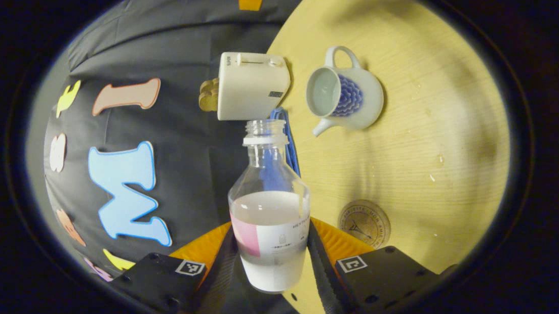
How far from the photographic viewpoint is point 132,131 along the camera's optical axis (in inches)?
13.78

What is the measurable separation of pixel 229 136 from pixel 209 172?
137 millimetres

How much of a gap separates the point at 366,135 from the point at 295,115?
0.207m

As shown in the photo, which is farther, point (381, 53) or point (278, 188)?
point (381, 53)

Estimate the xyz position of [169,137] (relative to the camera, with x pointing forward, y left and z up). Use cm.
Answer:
(40.0, 32.6, 6.6)

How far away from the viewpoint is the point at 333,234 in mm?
107

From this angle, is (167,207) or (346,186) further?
(167,207)

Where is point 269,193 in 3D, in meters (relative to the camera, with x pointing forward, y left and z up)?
(0.099, 0.006, -0.026)

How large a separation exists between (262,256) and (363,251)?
7.2 centimetres

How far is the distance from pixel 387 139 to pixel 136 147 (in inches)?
24.10

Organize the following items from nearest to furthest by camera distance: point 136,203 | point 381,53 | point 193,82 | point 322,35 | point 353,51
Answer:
point 381,53
point 353,51
point 322,35
point 136,203
point 193,82

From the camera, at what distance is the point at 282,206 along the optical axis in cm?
9.7

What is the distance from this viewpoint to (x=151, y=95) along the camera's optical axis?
0.374 metres

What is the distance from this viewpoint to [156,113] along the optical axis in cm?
38.5

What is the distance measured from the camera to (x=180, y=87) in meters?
0.412

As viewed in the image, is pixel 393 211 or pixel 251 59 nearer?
pixel 393 211

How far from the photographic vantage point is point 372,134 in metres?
0.208

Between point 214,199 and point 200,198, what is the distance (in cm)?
4.1

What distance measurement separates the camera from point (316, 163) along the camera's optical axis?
0.336 meters

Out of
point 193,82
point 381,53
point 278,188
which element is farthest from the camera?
point 193,82

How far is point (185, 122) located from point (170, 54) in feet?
0.950

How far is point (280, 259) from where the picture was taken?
3.91 inches

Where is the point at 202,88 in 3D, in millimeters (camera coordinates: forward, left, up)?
(333, 187, 194)
